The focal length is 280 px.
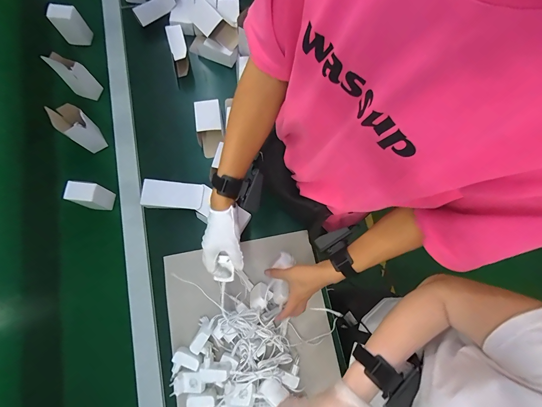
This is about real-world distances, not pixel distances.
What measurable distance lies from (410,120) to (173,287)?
58.7 cm

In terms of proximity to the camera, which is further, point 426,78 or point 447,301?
point 447,301

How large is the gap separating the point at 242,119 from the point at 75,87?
59.1 centimetres

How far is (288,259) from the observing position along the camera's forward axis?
0.616m

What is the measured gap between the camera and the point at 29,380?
2.418 ft

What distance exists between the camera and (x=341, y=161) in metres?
0.384

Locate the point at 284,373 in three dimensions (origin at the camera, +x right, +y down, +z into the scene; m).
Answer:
(0.028, 0.354, 0.574)

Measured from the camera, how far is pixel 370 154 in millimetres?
329

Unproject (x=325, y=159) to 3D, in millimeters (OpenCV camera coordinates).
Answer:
(82, -66, 416)

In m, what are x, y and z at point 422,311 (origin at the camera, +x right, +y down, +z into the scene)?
(0.223, 0.158, 0.404)

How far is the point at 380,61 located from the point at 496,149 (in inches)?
4.63

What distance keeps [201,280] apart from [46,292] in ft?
1.627

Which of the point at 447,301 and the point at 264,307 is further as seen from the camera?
the point at 264,307

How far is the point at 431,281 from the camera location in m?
0.438

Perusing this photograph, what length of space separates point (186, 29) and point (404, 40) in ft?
2.599

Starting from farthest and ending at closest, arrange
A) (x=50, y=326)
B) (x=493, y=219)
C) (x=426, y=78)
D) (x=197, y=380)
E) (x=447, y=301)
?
(x=50, y=326) > (x=197, y=380) > (x=447, y=301) > (x=493, y=219) > (x=426, y=78)

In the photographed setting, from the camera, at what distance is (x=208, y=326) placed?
1.928ft

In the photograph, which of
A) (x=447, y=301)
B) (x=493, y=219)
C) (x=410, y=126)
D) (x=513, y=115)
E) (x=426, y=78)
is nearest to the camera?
(x=513, y=115)

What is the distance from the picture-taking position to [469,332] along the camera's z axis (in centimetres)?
35.6

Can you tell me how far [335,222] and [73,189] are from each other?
0.581 m

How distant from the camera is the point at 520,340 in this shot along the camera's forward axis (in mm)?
304

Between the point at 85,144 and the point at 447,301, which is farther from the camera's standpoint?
the point at 85,144

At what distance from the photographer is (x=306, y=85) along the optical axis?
345 mm
